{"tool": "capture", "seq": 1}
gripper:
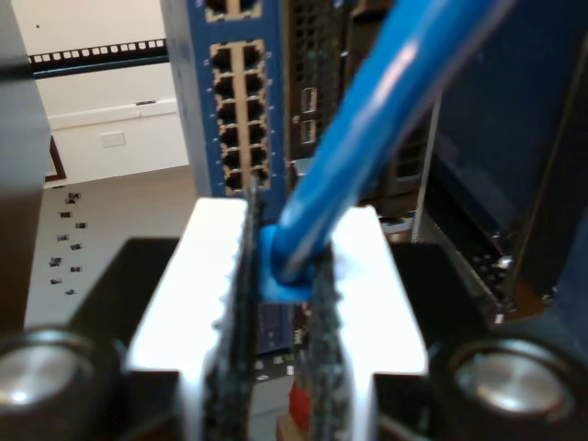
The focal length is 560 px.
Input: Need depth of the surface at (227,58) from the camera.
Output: About 284 mm from the camera.
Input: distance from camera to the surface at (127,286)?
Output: Roughly 82 mm.
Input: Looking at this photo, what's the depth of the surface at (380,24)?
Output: 278 mm, roughly.
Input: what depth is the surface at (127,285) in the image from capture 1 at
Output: The camera is 82 mm from the surface at (127,285) in the image from capture 1.
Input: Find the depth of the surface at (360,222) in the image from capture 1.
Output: Roughly 103 mm from the viewpoint.
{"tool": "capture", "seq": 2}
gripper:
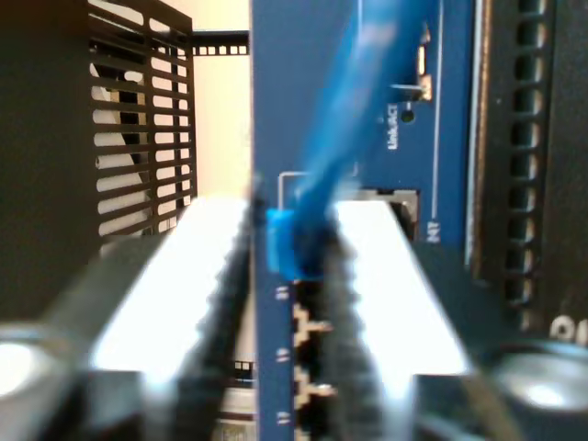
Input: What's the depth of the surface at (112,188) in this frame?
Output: Roughly 414 mm from the viewpoint.
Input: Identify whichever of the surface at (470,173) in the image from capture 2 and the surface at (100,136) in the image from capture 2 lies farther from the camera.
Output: The surface at (100,136) in the image from capture 2, I'd say.
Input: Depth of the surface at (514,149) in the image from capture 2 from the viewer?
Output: Maybe 108 mm.
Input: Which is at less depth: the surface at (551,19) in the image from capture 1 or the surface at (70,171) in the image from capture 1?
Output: The surface at (551,19) in the image from capture 1 sits closer.
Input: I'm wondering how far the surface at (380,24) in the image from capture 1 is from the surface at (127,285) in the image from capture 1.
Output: It comes to 232 mm.
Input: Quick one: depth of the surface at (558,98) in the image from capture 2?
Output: 106 mm.
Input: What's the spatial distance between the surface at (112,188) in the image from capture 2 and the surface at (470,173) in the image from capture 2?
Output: It's about 344 mm.
